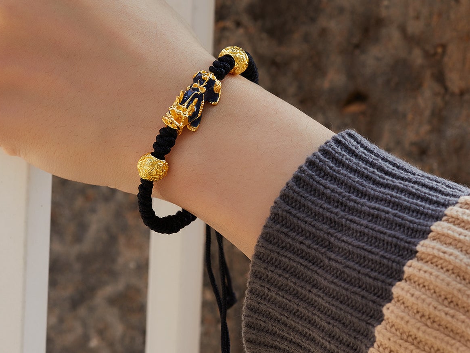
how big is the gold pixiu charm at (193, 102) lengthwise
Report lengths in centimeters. 2.5 cm
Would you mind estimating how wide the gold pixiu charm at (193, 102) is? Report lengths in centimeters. 1.1 cm
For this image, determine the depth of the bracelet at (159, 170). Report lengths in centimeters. 30.7 cm
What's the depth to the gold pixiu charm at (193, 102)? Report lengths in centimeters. 30.6 cm
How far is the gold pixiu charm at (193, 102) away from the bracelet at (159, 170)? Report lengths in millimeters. 29 mm
